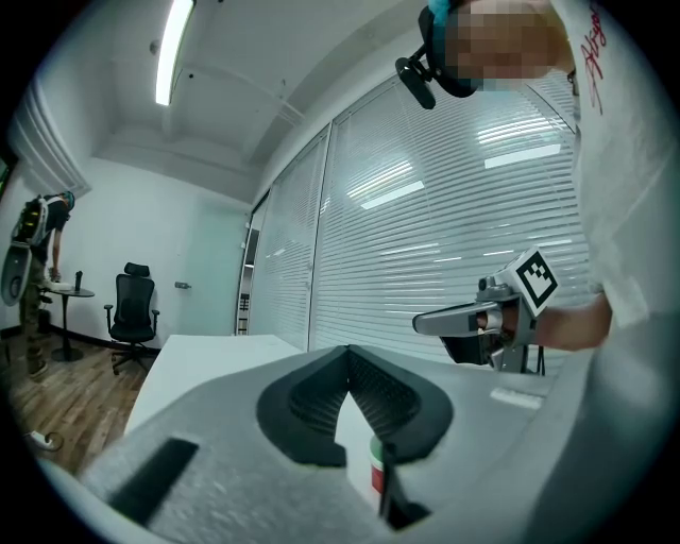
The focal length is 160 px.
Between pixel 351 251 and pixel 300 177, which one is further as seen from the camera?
pixel 300 177

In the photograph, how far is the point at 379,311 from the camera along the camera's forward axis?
0.522 m

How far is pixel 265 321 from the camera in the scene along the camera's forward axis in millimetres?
1127

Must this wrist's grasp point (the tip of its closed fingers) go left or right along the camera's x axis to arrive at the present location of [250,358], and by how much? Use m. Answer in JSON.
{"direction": "left", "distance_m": 0.394}

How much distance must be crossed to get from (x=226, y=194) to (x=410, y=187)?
2873mm

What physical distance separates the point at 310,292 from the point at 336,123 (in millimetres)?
1303

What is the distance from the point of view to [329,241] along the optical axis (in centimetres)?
76.1

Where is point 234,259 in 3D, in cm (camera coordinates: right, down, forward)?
(-171.3, -14.5, 215.8)

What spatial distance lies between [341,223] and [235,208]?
2458mm

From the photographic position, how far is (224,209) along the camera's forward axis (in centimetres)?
209.9

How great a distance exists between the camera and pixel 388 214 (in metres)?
0.569

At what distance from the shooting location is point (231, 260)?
6.961 feet

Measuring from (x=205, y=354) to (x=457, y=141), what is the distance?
4.084 ft

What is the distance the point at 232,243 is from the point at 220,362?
7.442 feet

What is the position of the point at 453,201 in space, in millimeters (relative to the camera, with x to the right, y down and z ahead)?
(327, -208, 414)

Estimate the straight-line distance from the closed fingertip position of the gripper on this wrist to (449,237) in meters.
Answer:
0.445

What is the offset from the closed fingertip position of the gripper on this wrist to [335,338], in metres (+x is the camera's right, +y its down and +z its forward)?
(-0.052, 0.231, 0.513)

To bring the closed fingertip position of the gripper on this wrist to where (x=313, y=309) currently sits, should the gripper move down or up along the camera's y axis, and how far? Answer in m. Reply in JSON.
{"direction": "down", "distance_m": 0.141}

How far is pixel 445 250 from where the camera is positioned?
0.415 meters

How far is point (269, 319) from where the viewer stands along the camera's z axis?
1.076m

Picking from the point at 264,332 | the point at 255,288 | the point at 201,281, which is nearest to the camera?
the point at 264,332

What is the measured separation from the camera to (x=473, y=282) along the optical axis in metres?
0.351

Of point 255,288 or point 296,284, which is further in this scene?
point 255,288

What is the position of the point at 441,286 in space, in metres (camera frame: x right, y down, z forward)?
(0.267, 0.048, 0.408)

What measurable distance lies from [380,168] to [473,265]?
0.544 meters

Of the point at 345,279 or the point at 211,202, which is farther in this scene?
the point at 211,202

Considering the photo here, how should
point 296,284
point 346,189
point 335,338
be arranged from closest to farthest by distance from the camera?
point 335,338, point 346,189, point 296,284
